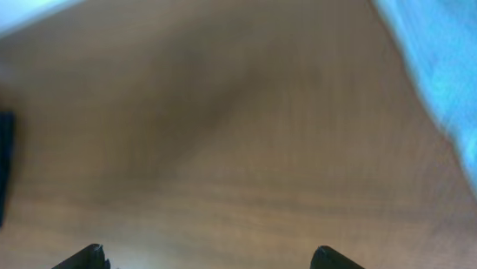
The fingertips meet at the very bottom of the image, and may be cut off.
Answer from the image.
(1) Please say if the fabric located at (440, 27) is on the left or right of the tool.
Solution: Right
(2) How far in the gripper's pointing direction does the fabric located at (440, 27) lie beyond the fingertips? Use centimetres.
Solution: 20.7 cm
